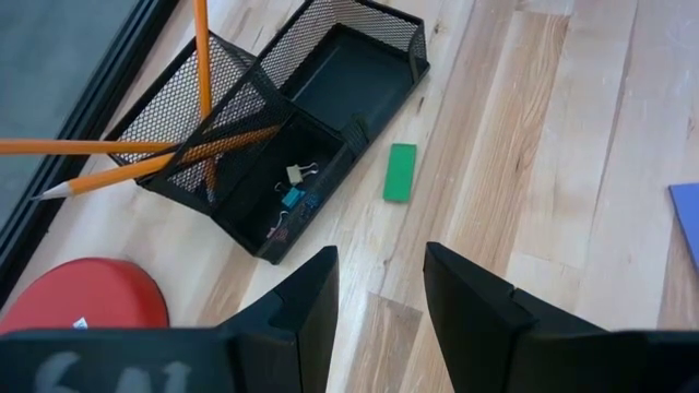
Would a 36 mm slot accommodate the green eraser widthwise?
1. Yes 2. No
1. Yes
